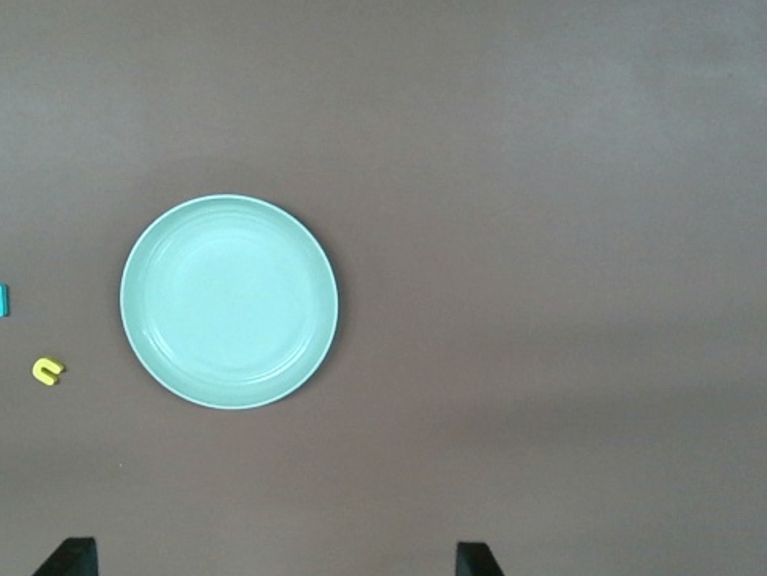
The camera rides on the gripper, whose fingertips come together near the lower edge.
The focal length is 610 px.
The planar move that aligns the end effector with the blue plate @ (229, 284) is 73 millimetres to the left and 58 millimetres up.
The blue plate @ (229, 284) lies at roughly 572 millimetres from the camera.
